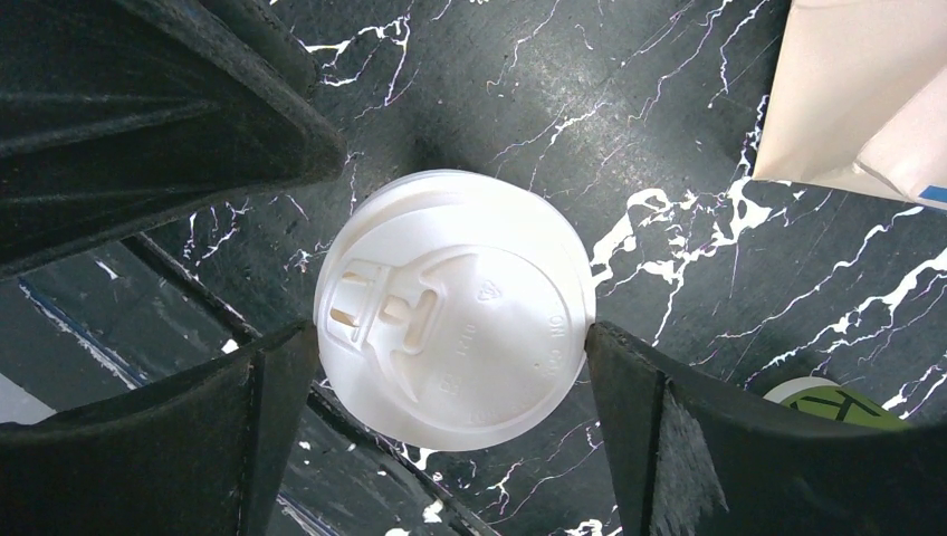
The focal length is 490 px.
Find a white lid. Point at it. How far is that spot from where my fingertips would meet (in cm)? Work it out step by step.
Where the fingertips would meet: at (448, 330), depth ≈ 14.9 cm
White lid: at (455, 313), depth ≈ 14.0 cm
Forward = object depth - fingertip depth = 14.0 - 14.9 = -0.9 cm
Right of the fingertips ≈ 0.2 cm
Down from the fingertips ≈ -0.6 cm
Straight-line distance = √(forward² + right² + down²) = √((-0.9)² + 0.2² + (-0.6)²) = 1.1 cm
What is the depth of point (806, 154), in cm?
21.1
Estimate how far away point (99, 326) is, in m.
0.28
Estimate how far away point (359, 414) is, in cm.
15.0
